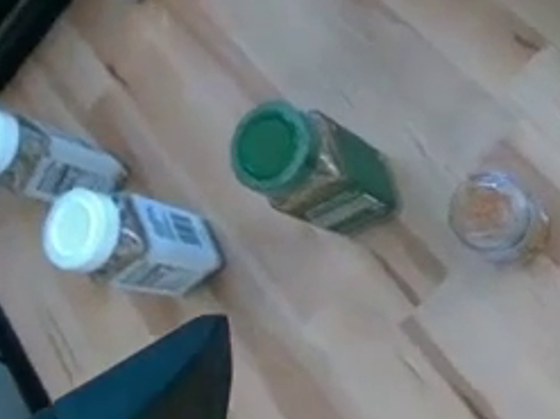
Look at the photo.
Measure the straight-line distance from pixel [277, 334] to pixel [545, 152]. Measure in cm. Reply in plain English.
About 19.2 centimetres, straight-line.
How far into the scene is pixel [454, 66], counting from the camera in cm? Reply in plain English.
42.8 centimetres.
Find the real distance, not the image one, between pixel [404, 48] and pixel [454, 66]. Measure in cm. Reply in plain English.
Estimated: 3.6 centimetres.
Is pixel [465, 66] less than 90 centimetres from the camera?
Yes.
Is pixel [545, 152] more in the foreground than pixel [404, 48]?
Yes.
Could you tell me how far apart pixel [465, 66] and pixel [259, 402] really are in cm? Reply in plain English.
Around 23.7 centimetres, point to point.
